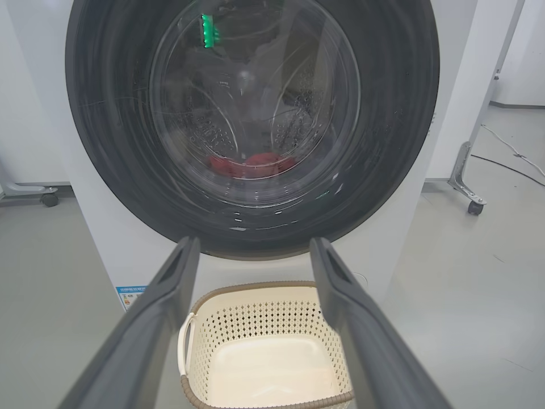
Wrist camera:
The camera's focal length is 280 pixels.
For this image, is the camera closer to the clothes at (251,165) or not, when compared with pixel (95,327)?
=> Yes.
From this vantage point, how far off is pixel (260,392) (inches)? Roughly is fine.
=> I'd estimate 19 in.
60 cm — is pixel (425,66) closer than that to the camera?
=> Yes.
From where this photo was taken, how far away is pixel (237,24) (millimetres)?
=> Approximately 351 mm.
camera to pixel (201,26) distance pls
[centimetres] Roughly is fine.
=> The depth is 34 cm.
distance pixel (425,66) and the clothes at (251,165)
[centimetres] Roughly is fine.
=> Somewhere around 29 cm.
